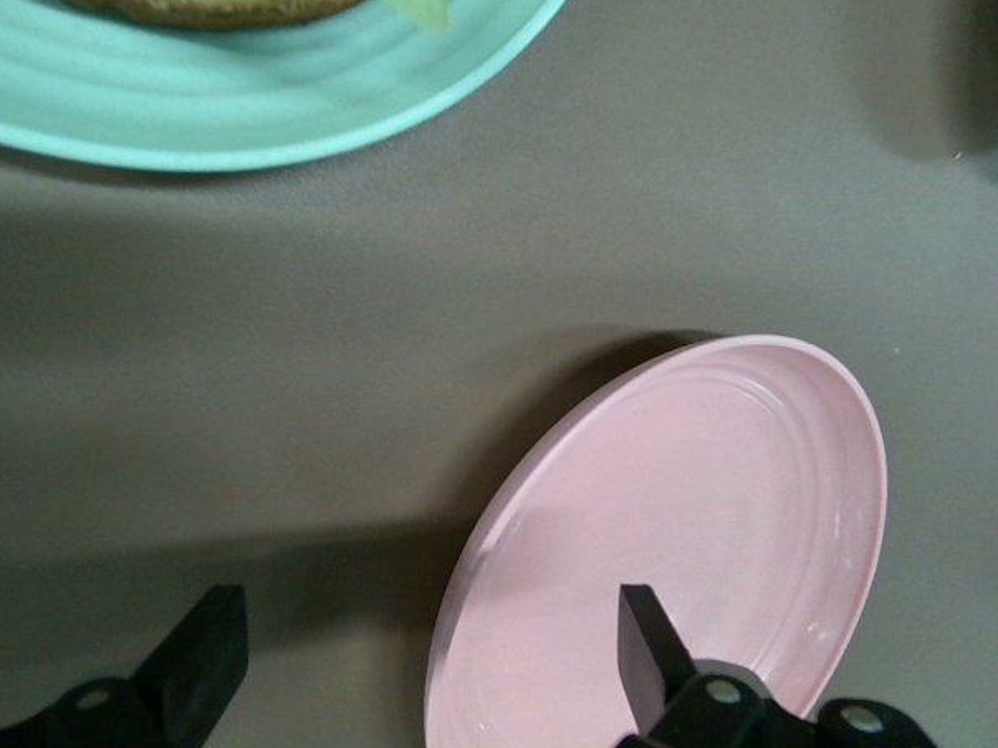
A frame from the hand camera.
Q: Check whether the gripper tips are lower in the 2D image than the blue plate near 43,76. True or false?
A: True.
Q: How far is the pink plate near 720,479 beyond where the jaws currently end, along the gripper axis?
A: About 2.8 inches along the axis.
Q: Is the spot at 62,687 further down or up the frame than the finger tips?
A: The spot at 62,687 is further down in the frame.
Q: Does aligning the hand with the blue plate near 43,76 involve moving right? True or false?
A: False.
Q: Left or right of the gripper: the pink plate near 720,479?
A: Easy: right.
